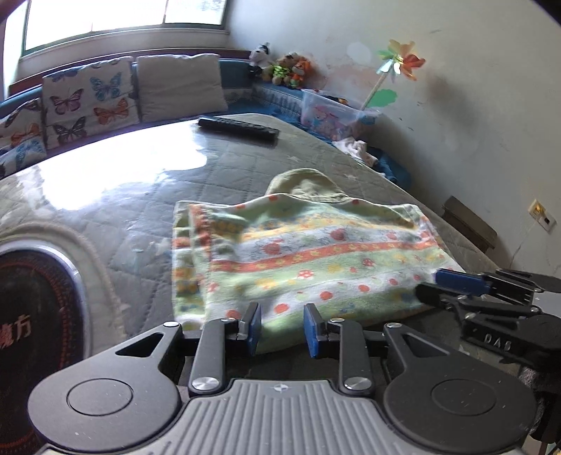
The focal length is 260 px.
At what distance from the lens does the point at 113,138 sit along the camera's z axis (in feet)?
1.26

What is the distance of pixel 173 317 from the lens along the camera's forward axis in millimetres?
178

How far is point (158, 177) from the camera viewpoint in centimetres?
31.2

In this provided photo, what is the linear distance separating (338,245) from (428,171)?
4.667 feet

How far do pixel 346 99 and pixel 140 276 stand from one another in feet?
5.57

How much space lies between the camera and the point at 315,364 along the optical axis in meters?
0.18

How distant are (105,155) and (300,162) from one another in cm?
33.1

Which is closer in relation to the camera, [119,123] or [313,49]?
[119,123]

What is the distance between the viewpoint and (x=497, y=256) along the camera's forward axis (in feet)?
3.75

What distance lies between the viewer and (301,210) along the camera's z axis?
0.28 m

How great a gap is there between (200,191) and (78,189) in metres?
0.18

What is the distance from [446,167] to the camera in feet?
4.04

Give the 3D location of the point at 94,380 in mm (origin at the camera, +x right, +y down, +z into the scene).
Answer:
(-51, 37, 50)

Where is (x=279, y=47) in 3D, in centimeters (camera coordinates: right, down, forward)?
(-2.6, -165.1, 169.3)

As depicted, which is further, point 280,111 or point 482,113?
point 280,111

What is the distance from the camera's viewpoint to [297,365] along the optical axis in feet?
0.57

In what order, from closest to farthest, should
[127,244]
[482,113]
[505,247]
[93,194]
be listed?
[127,244]
[93,194]
[482,113]
[505,247]

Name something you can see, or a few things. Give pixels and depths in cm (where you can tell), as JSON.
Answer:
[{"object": "plain green hood", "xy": [305, 184], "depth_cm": 32.0}, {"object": "clear storage box", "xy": [329, 114]}, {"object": "pinwheel", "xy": [400, 66], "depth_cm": 104.6}]
